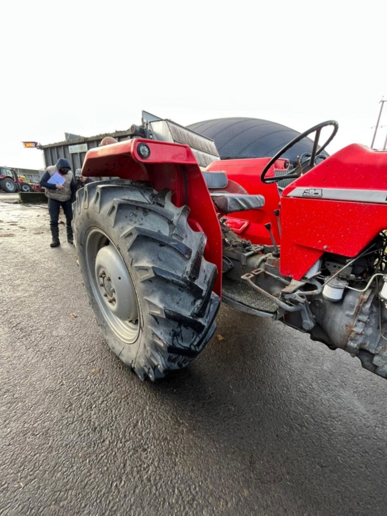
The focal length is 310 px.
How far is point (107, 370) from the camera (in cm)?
242.2
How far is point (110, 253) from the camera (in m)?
2.298
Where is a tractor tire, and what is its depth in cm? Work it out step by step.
Location: (145, 275)
Endpoints: (109, 181), (179, 368)
Size in pixels = √((179 − 109)² + (368 − 181)²) = 200 px
True size ≈ 123.6 cm
Depth = focal length × true size / size in pixels = 310 × 123.6 / 200 = 191.6 cm
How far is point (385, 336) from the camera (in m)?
1.683
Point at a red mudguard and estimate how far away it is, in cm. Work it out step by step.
Location: (168, 177)
Endpoints: (113, 144), (221, 237)
Size in pixels = √((221 − 113)² + (237 − 144)²) = 143 px
True size ≈ 100.1 cm
Depth = focal length × true size / size in pixels = 310 × 100.1 / 143 = 217.0 cm
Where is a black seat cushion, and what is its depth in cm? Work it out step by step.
Location: (236, 201)
Endpoints: (212, 200), (264, 203)
Size in pixels = √((264 − 212)² + (203 − 200)²) = 52 px
True size ≈ 42.6 cm
Depth = focal length × true size / size in pixels = 310 × 42.6 / 52 = 254.0 cm
